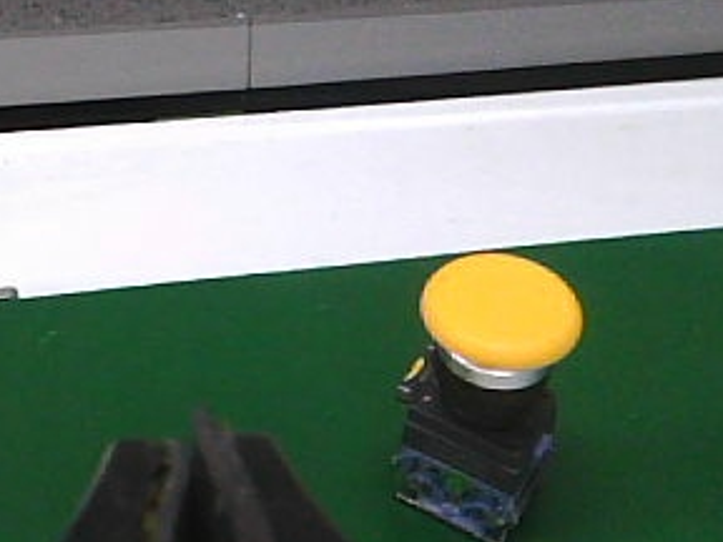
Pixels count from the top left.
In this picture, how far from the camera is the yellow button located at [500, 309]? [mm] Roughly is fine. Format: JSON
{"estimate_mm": 310}
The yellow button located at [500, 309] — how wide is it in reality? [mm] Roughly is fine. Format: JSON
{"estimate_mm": 39}
